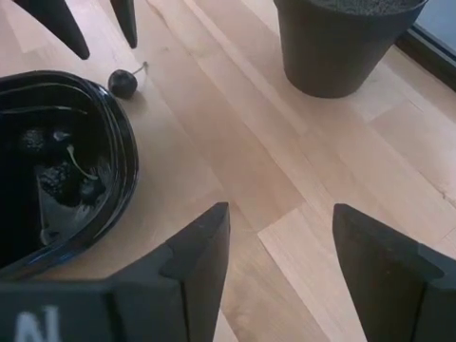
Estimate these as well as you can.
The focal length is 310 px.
Does the end effector need a leftward or rightward shift to align with the tray seen at (x=120, y=142)? -> Left
Advance the TCP 20 cm along its approach direction: would it remain short of the tray seen at (x=120, y=142)? -> No
